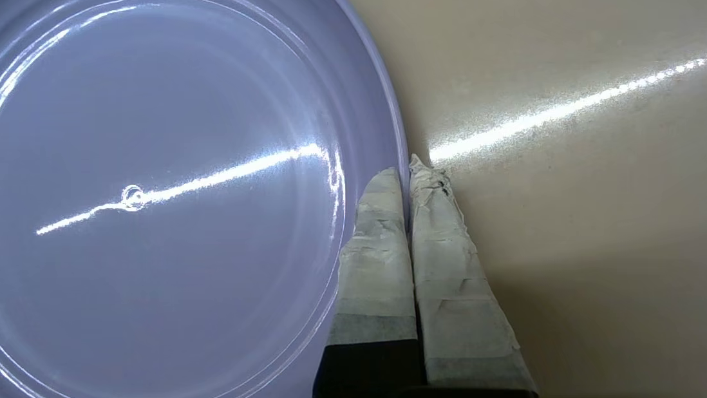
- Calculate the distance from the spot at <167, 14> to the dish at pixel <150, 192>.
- 7.8 cm
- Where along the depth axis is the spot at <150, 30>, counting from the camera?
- 18.8 cm
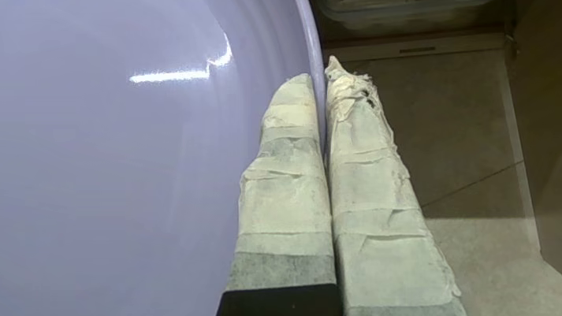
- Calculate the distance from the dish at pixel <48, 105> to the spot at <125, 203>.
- 5.4 cm
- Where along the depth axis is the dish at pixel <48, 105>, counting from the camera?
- 20.3 cm
